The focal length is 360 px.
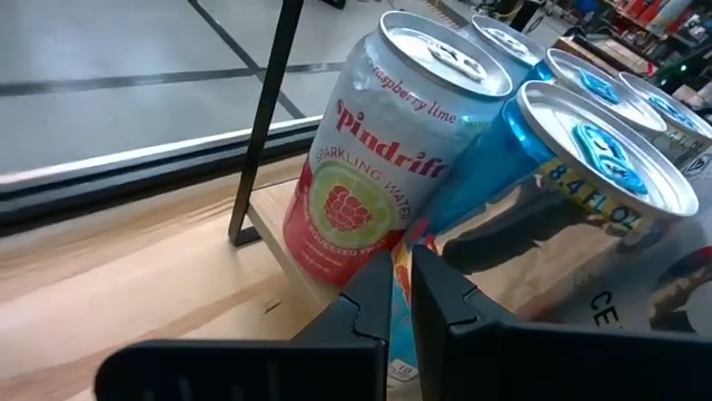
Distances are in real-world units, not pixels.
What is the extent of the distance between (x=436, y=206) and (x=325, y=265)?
0.069 metres

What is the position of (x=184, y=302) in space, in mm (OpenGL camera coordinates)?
(-98, -56, -202)

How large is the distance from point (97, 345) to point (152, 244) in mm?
63

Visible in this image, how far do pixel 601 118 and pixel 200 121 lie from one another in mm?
1689

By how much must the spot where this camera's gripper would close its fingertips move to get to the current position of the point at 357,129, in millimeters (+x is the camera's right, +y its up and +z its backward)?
(-10, 45, -20)

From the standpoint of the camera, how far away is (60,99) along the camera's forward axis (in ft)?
4.472

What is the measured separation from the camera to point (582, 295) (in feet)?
0.339

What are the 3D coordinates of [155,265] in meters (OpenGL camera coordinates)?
(-0.119, -0.036, -0.209)

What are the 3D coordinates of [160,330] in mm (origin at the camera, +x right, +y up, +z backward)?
(-104, -67, -188)

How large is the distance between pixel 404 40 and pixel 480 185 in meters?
0.059

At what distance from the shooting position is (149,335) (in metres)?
0.184

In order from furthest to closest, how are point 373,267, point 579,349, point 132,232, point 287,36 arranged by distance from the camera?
point 132,232 > point 287,36 > point 373,267 > point 579,349

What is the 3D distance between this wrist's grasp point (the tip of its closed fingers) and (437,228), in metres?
0.027

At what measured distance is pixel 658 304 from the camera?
0.303 ft

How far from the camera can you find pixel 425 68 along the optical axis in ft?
0.369

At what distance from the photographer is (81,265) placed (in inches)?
7.62

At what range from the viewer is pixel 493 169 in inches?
4.13

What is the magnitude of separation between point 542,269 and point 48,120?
1688 mm

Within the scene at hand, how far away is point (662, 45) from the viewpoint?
146.2cm

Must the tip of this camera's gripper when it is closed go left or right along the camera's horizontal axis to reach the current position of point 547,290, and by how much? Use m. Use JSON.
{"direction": "right", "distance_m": 0.045}

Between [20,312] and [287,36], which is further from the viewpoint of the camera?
[20,312]

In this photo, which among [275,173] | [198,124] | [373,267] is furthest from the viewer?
[198,124]

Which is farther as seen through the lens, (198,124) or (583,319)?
(198,124)

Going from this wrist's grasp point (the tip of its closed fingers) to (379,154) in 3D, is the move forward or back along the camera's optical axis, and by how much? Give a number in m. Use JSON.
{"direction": "forward", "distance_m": 0.019}

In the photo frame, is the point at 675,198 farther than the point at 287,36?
No

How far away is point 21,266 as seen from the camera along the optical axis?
0.182m

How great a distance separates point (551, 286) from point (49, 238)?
0.245m
